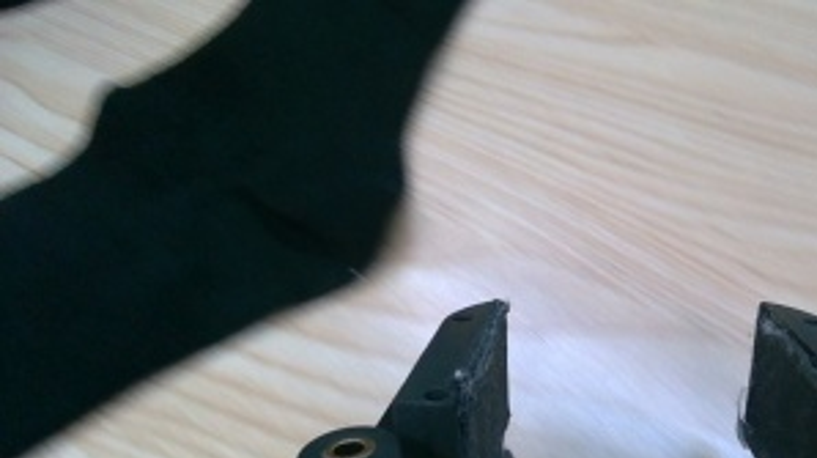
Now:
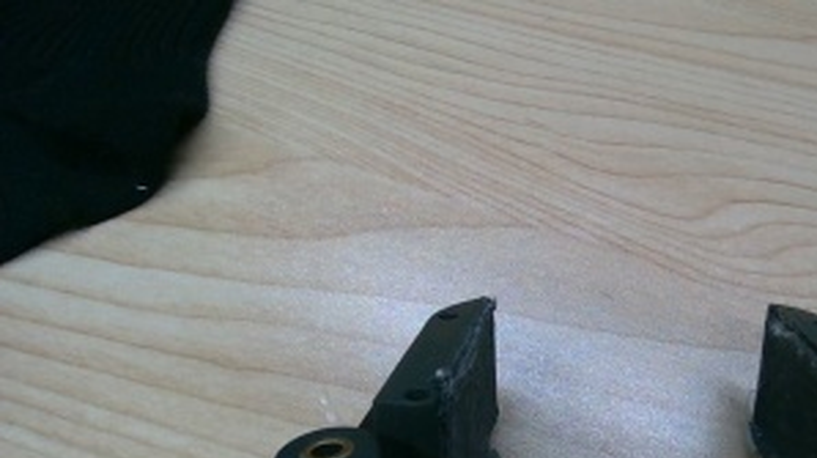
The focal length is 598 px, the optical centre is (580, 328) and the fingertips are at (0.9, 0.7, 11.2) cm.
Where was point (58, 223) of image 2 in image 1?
[280, 299]
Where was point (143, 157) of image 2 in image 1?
[357, 242]
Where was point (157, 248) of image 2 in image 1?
[362, 330]
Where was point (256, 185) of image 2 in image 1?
[453, 273]
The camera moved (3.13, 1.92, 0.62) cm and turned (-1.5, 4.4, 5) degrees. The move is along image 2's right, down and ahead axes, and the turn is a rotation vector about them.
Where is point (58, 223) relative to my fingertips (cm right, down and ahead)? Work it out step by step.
Match in image 1: (280, 299)
Lens distortion: small
Without the rotation = (280, 299) rotated by (1.5, -4.4, -5) degrees = (218, 311)
Disparity in x = 218 − 58 = 160 px
Pixels from centre = 218 − 580 = -362 px
Depth = (focal length × move right − pixels from centre × move ahead) / disparity = (598 × 3.13 − (-362) × 0.62) / 160 = (1871.74 − (-224.44)) / 160 = 2096.18 / 160 = 13.1 cm
Right of the camera = (x − centre x) × depth / focal length = (58 − 580) × 13.1 / 598 = -11.4 cm
Down from the camera = (y − centre y) × depth / focal length = (223 − 328) × 13.1 / 598 = -2.3 cm
From the fingertips = (right, down, depth) − fingertips = (-11.4, -2.3, 13.1) − (0.9, 0.7, 11.2) = (-12.3, -3.0, 1.9) cm
Would closing now pinch that exact spot? no
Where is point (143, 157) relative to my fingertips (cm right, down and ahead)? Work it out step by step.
Match in image 1: (357, 242)
Lens distortion: small
Without the rotation = (357, 242) rotated by (1.5, -4.4, -5) degrees = (294, 245)
Disparity in x = 294 − 143 = 151 px
Pixels from centre = 294 − 580 = -286 px
Depth = (focal length × move right − pixels from centre × move ahead) / disparity = (598 × 3.13 − (-286) × 0.62) / 151 = (1871.74 − (-177.32)) / 151 = 2049.06 / 151 = 13.6 cm
Right of the camera = (x − centre x) × depth / focal length = (143 − 580) × 13.6 / 598 = -9.9 cm
Down from the camera = (y − centre y) × depth / focal length = (157 − 328) × 13.6 / 598 = -3.9 cm
From the fingertips = (right, down, depth) − fingertips = (-9.9, -3.9, 13.6) − (0.9, 0.7, 11.2) = (-10.8, -4.6, 2.4) cm
Would closing now pinch that exact spot? no
